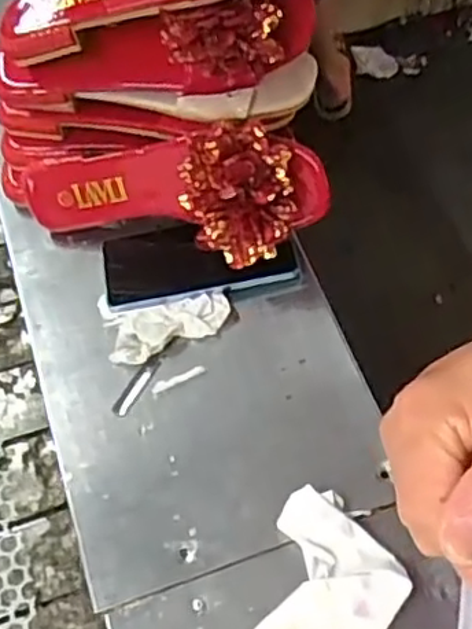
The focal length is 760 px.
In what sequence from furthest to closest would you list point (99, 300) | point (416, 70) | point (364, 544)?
point (416, 70)
point (99, 300)
point (364, 544)

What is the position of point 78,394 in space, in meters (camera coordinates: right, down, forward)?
(-0.122, 0.063, 0.604)

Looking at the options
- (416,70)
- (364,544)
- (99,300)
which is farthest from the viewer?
(416,70)

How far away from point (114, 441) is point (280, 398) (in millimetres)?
131

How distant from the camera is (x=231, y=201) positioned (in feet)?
1.880

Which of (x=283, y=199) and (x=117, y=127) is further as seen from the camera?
(x=117, y=127)

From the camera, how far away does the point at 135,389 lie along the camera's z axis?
1.980 ft

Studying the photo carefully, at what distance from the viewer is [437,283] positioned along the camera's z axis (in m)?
1.772

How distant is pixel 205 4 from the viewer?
549 millimetres

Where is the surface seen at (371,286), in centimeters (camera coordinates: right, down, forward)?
(32.1, -6.6, 178.1)

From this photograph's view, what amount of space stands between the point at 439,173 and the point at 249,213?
4.635 feet

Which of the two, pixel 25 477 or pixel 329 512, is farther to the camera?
pixel 25 477

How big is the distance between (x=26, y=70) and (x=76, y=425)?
273mm

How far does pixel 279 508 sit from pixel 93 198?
0.993ft

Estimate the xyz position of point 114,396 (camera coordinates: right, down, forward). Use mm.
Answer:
(-95, 65, 603)

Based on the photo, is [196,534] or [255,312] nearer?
[196,534]

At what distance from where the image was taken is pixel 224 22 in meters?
0.539

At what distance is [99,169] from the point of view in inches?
25.40

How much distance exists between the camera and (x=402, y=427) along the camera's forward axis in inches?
10.62

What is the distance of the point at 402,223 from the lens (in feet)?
6.011

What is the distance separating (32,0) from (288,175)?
231 millimetres

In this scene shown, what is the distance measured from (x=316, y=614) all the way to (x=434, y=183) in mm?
1538

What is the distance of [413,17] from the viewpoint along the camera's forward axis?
1.876m
